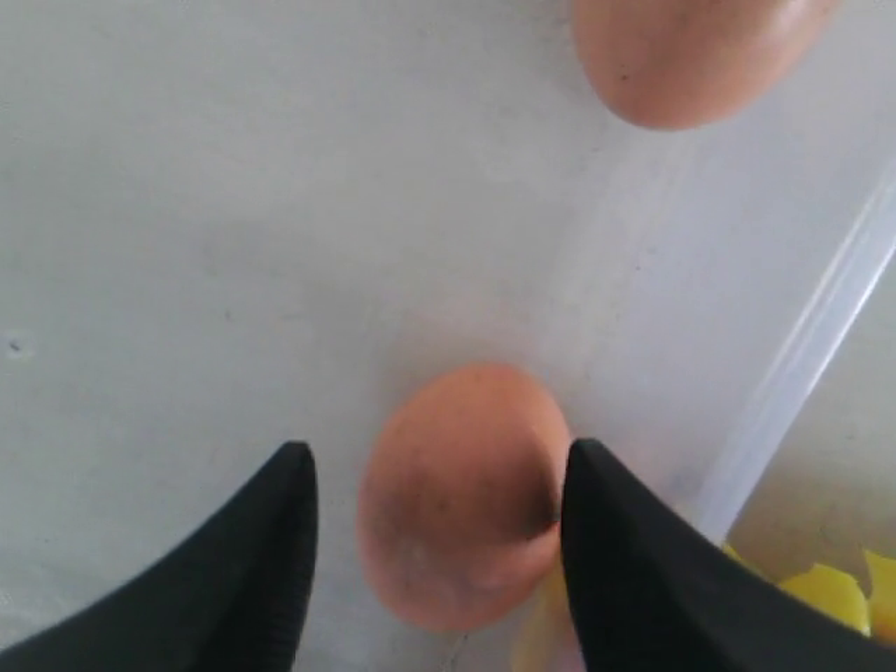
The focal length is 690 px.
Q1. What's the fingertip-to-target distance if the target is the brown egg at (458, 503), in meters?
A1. 0.006 meters

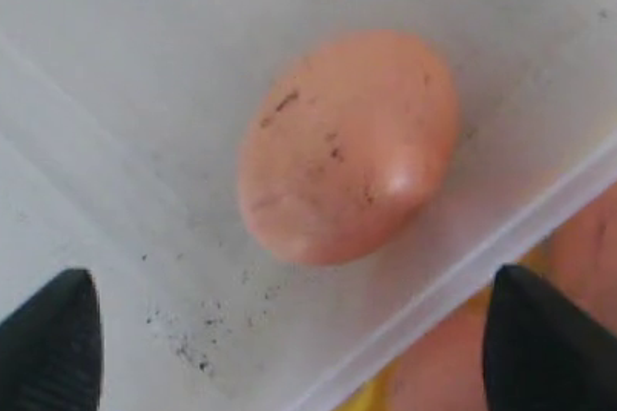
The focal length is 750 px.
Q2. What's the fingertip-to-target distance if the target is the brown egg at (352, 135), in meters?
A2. 0.041 meters

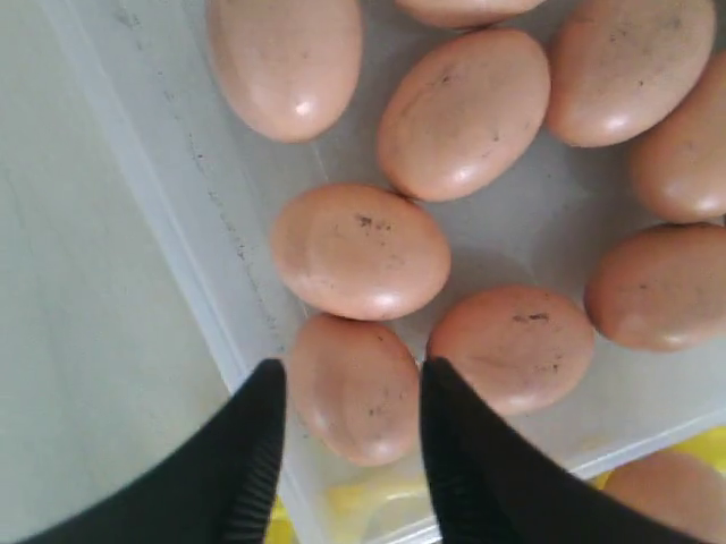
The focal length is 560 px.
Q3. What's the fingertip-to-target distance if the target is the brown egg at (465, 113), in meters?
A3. 0.082 meters

